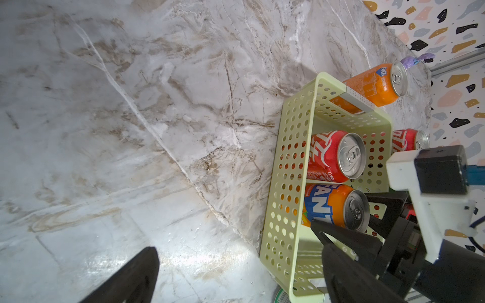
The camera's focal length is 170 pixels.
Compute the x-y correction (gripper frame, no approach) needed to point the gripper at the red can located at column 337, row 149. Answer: 11.8 cm right, 0.4 cm up
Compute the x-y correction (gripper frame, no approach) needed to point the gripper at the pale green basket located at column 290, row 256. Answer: 6.5 cm right, 11.5 cm down
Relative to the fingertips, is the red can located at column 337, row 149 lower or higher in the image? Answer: Higher
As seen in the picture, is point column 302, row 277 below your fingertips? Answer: Yes
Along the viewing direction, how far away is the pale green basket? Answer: 21.8 cm
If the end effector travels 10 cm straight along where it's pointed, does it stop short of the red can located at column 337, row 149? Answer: Yes
